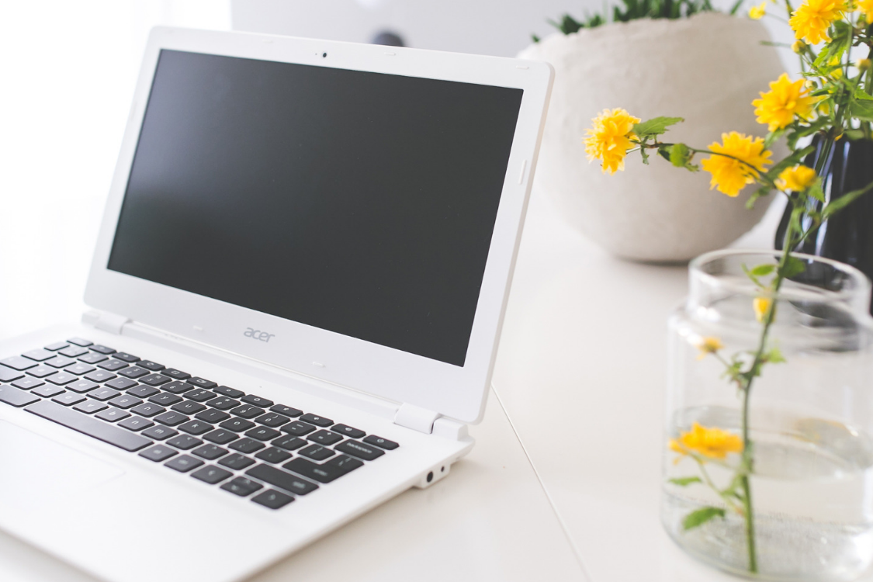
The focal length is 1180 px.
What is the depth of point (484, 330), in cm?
70.1
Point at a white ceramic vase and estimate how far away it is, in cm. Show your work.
Pixel: (648, 89)
Opposite edges: (618, 256), (685, 20)
Apparent span = √((685 - 618)² + (256 - 20)²) = 245 px
Physical span ≈ 20.2 cm
Depth = focal length × physical span / apparent span = 1180 × 20.2 / 245 = 97.3 cm
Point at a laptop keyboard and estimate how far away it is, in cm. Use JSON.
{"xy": [180, 420], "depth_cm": 71.4}
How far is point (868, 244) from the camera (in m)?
0.85
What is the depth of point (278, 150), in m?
0.81
